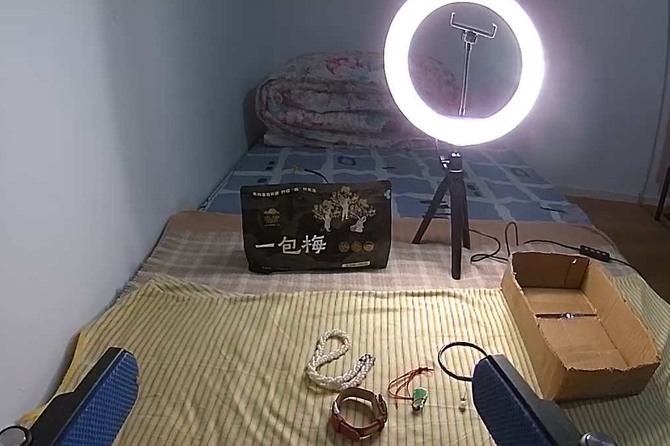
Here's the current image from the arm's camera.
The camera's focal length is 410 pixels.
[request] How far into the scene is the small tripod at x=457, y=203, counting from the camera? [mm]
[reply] 633
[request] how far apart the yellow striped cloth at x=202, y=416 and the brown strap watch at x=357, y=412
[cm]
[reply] 17.0
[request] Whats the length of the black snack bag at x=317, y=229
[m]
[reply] 0.237
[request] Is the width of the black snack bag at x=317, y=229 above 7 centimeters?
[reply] Yes.
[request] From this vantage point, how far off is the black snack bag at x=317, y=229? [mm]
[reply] 639
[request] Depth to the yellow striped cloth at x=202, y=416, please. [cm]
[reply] 40.5
